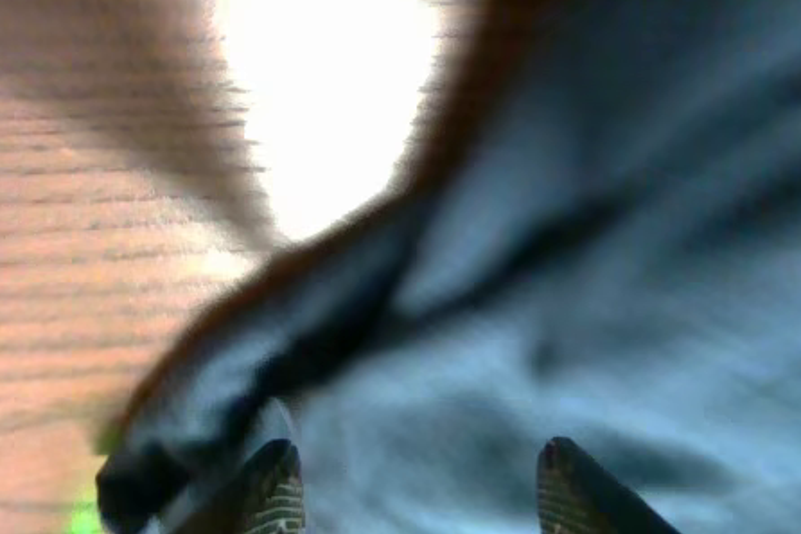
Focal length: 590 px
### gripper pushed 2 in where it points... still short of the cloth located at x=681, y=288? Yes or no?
no

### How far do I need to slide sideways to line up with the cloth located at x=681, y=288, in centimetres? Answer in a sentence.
For the fingers to line up with the cloth located at x=681, y=288, the hand should shift 6 cm to the right.

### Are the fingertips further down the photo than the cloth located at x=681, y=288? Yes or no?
Yes.

